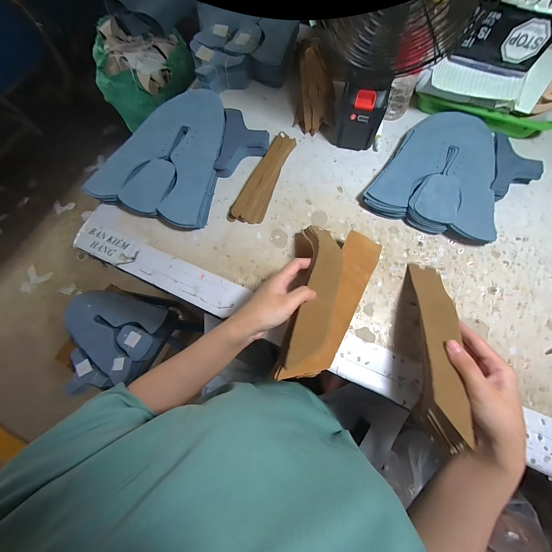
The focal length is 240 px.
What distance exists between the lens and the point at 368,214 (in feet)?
1.384

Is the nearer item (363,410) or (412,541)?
(412,541)

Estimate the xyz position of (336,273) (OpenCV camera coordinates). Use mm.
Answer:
(80, -4, 315)

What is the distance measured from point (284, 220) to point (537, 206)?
0.439m

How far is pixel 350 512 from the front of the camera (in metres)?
0.173

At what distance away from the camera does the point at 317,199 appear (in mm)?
435

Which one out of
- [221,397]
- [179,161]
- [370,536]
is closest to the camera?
[370,536]

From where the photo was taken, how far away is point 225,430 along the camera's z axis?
202 mm

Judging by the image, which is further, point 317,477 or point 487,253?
point 487,253

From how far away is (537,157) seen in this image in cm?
44.6

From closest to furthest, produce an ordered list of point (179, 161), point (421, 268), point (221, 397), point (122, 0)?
point (221, 397) < point (421, 268) < point (179, 161) < point (122, 0)

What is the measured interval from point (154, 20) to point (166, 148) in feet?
2.791

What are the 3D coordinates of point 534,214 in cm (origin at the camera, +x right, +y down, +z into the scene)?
(44.5, -10.5, 41.0)

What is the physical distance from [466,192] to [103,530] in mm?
558

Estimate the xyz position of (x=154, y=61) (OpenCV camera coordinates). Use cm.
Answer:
(-44.5, -78.6, 87.2)

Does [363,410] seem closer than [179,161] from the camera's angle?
No

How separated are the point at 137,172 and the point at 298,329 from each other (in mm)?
407

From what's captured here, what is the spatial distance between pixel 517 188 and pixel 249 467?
602 mm

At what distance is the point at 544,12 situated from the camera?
0.339 m

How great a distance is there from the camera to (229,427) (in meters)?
0.205

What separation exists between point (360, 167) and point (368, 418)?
0.496m

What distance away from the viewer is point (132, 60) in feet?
2.834

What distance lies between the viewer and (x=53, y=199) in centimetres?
152.1
